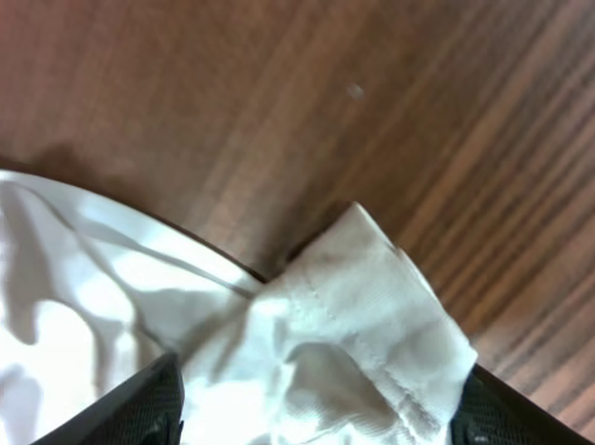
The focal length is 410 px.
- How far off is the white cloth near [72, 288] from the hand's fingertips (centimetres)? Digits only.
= 7.3
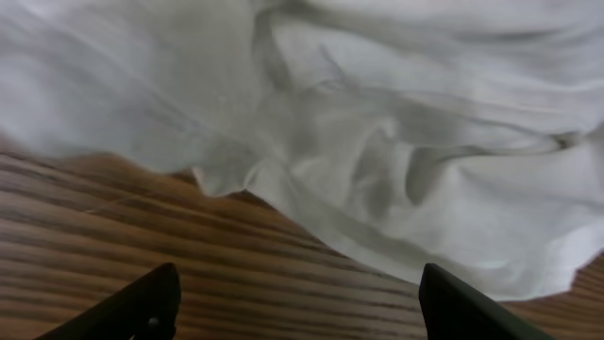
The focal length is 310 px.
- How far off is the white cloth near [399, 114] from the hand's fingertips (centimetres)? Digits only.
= 7.1
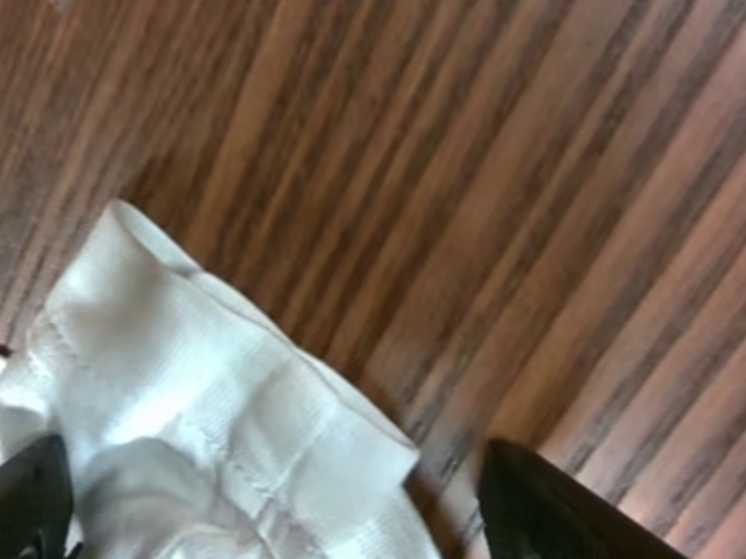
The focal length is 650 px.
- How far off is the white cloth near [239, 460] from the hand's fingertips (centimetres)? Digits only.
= 1.1
